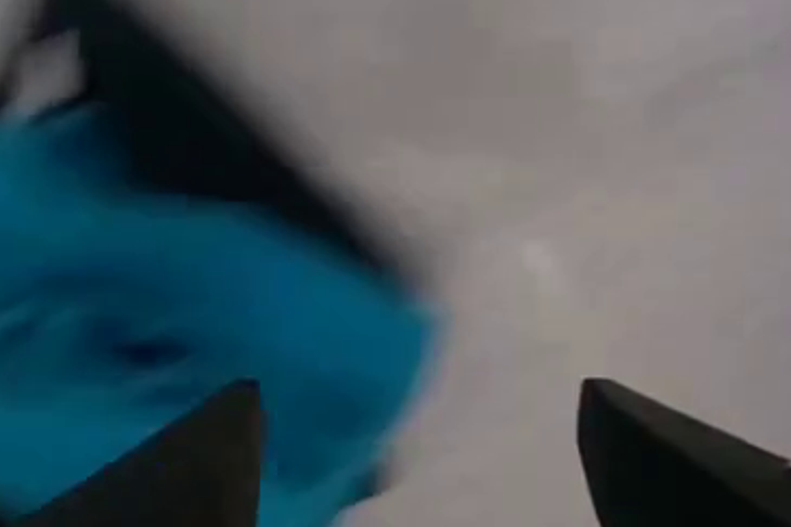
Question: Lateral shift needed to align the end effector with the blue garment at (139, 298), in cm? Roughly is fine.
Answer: left by 8

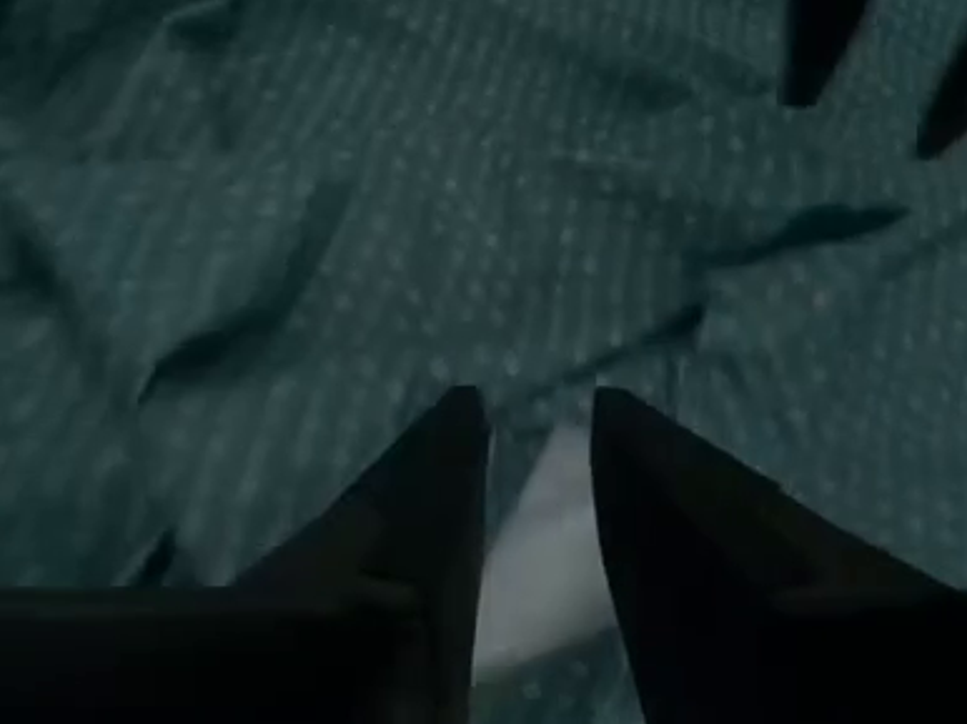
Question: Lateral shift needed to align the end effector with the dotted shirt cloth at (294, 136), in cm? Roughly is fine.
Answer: left by 7

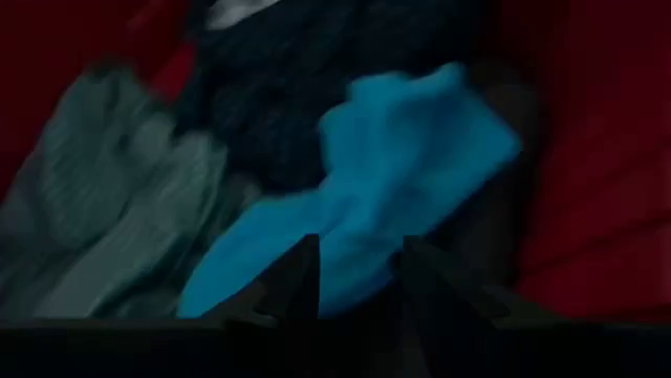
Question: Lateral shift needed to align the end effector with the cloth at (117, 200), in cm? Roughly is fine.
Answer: left by 18

